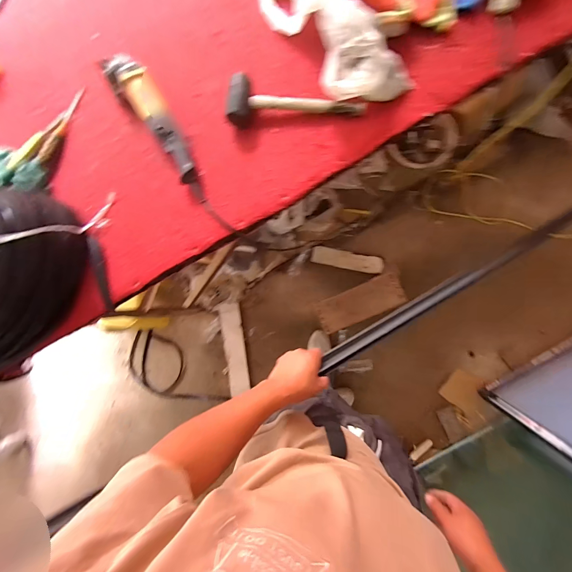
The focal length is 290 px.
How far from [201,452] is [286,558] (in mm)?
221

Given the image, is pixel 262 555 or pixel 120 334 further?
pixel 120 334

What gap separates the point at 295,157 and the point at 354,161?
0.135 m

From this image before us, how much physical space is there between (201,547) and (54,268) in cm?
70.9

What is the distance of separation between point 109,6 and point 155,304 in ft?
3.713

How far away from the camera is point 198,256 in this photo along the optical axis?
706 mm

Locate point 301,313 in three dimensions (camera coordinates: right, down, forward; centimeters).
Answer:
(8.3, 14.4, 148.7)

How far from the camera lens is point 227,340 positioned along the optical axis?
148.3 cm

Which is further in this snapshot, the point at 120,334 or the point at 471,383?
the point at 120,334

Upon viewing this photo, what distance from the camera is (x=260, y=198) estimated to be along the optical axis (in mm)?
660

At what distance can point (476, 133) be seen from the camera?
43.62 inches

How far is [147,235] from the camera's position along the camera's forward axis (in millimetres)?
700

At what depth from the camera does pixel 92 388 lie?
1578 mm

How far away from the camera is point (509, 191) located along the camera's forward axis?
4.942 ft

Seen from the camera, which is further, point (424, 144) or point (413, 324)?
point (413, 324)

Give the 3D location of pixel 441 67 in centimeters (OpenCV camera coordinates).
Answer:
(36.1, -50.8, 66.4)

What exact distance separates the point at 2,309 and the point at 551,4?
1313mm

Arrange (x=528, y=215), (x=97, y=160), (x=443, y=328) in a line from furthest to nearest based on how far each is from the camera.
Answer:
1. (x=528, y=215)
2. (x=443, y=328)
3. (x=97, y=160)

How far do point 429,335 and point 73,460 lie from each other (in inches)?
78.54

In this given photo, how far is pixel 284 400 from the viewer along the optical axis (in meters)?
0.525

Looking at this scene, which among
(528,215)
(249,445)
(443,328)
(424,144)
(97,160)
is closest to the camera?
(249,445)

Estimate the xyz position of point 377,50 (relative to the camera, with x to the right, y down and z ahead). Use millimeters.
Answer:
(180, -462, 560)

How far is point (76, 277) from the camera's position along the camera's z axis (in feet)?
2.359
